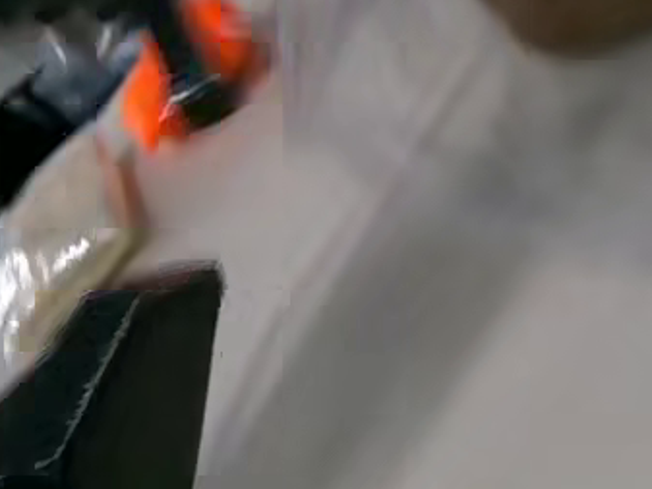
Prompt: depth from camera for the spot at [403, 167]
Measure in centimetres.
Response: 29.0 centimetres

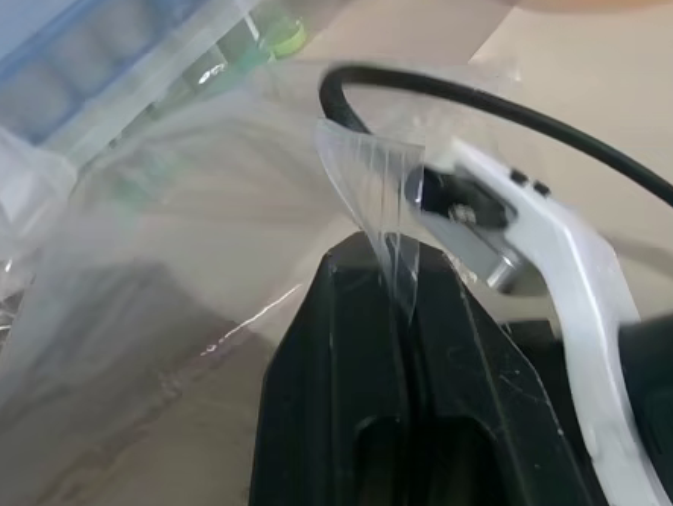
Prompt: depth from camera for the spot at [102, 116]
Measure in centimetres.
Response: 33.4 centimetres

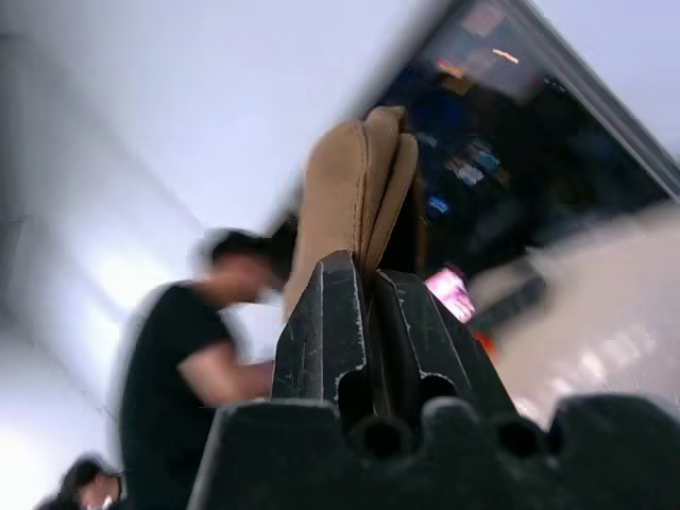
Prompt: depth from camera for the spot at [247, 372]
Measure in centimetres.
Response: 88.8 centimetres

